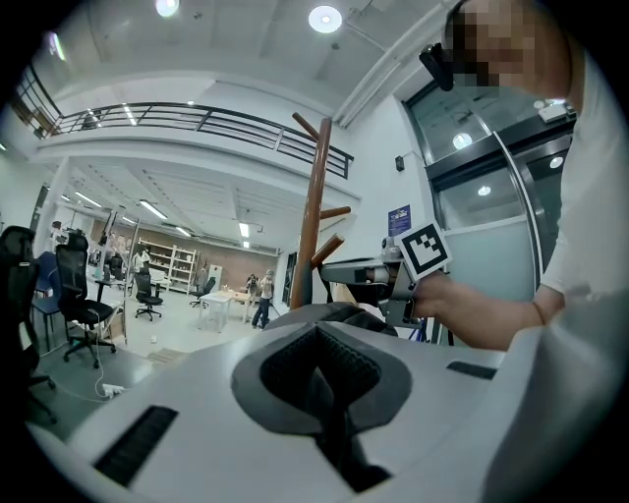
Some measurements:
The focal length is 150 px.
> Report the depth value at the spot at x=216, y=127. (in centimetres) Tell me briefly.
From where the picture was taken, the spot at x=216, y=127 is about 168.7 cm away.
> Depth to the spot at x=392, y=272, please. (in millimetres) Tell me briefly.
From the lens, the spot at x=392, y=272 is about 192 mm away.
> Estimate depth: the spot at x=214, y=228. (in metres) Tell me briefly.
The spot at x=214, y=228 lies at roughly 4.321 m from the camera.
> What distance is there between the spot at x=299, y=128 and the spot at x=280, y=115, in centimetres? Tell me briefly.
The spot at x=299, y=128 and the spot at x=280, y=115 are 46.5 cm apart.
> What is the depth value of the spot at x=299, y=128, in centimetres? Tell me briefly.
The estimated depth of the spot at x=299, y=128 from the camera is 231.1 cm.
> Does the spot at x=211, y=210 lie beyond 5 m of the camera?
No.
